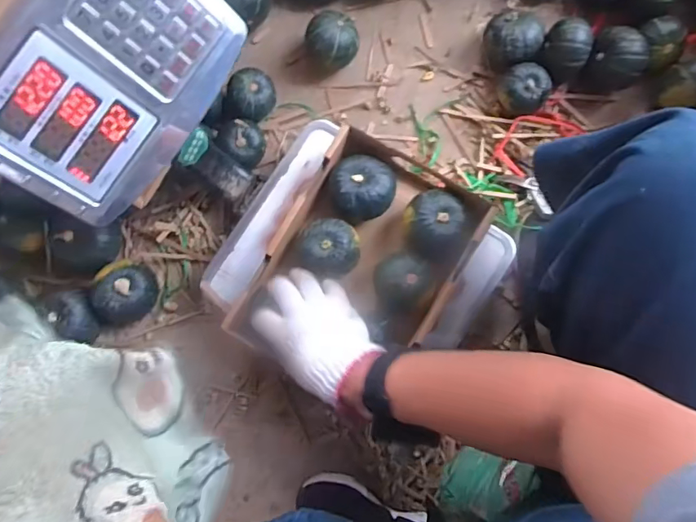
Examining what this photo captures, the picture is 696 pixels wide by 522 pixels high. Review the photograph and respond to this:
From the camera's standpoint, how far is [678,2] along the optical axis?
742 mm

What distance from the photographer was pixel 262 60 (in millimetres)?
786

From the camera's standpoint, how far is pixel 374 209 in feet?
2.035

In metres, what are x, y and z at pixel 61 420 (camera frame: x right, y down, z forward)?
(-0.185, 0.103, 0.319)

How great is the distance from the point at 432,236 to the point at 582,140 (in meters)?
0.192

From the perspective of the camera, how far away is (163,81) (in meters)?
0.457

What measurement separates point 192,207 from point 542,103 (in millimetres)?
556

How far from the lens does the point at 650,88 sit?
73.3 cm

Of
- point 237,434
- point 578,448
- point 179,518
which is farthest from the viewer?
point 237,434

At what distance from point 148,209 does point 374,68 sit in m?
0.415

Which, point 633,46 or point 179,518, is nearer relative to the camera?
point 179,518

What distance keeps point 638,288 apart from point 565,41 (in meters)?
0.504

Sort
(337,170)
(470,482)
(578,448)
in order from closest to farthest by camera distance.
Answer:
1. (578,448)
2. (470,482)
3. (337,170)

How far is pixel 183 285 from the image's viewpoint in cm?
75.9

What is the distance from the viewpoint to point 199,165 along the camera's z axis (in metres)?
0.683

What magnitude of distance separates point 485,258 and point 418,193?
125mm

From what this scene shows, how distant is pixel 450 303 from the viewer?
2.162ft

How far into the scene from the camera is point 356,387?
467 mm

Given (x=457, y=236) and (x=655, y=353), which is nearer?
(x=655, y=353)

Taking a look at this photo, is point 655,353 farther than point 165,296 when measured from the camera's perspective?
No

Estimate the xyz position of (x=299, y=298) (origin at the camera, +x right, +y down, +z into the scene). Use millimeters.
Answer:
(-52, 40, 533)

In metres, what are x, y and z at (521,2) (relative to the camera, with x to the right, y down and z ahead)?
(0.274, -0.409, 0.786)

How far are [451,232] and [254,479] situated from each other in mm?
458
